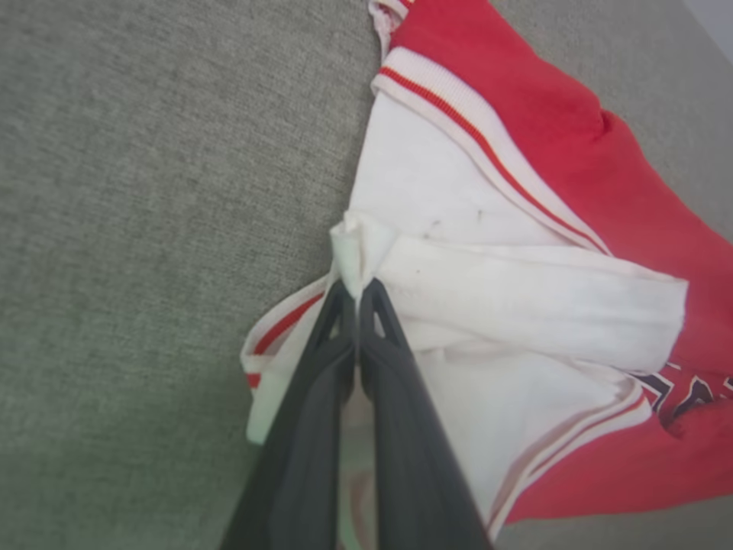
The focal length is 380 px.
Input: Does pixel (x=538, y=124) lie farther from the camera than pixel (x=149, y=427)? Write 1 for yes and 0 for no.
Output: 1
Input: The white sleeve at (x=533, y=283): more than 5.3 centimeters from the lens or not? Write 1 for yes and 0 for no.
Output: 1
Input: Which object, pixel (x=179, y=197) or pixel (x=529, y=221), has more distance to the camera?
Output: pixel (x=529, y=221)
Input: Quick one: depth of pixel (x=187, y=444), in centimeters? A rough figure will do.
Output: about 11 centimeters
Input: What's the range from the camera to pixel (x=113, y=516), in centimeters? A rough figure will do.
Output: about 10 centimeters
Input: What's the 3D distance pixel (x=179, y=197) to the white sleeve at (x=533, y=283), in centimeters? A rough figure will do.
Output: about 11 centimeters
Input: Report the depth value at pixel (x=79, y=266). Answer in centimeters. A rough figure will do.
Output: about 9 centimeters
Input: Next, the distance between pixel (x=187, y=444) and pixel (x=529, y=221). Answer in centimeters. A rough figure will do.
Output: about 14 centimeters
